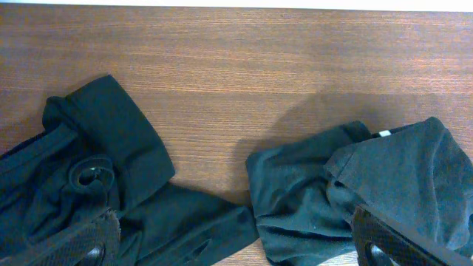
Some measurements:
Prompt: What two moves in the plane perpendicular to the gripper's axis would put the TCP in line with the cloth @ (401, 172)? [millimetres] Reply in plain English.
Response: To line the gripper up with the cloth @ (401, 172) in its own frame, it should move 175 mm to the right and 76 mm down.

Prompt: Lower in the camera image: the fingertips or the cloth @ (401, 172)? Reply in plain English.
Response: The fingertips are lower in the camera image.

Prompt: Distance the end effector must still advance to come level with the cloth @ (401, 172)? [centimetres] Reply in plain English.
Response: Along the tool axis, the cloth @ (401, 172) sits beyond the tool tip by 13.9 cm.

